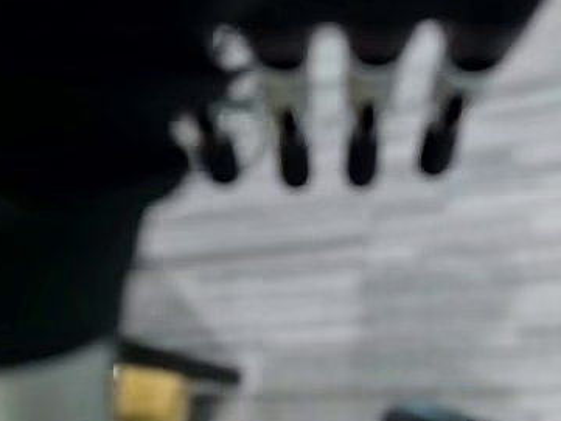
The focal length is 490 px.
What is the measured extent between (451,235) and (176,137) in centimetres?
64.1

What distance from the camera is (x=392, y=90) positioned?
14.2 centimetres

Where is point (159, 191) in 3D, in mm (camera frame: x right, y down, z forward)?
(-21, -3, 90)

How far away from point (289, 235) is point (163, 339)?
0.26 metres

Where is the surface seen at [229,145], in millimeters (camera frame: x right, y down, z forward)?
(-16, -21, 168)

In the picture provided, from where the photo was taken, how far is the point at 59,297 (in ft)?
0.31

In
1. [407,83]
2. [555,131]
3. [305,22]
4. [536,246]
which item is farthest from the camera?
[407,83]

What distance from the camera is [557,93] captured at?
0.70m

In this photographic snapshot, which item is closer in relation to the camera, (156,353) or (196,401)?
(156,353)

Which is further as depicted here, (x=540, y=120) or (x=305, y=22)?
(x=540, y=120)

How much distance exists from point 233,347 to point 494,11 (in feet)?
2.27

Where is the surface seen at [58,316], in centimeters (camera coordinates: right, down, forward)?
(-4.2, 2.1, 9.8)

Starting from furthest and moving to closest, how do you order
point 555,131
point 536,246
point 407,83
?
point 407,83, point 555,131, point 536,246

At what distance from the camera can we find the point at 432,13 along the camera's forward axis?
0.305ft

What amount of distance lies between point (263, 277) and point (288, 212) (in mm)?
112

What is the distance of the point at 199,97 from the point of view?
0.08 m

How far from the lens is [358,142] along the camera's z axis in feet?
0.53

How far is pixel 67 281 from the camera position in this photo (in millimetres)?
94

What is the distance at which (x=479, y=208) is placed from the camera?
0.67 meters

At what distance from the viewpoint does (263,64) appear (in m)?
0.13

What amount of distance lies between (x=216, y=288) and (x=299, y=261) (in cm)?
14.2

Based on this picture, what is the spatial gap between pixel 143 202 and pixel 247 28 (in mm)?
45
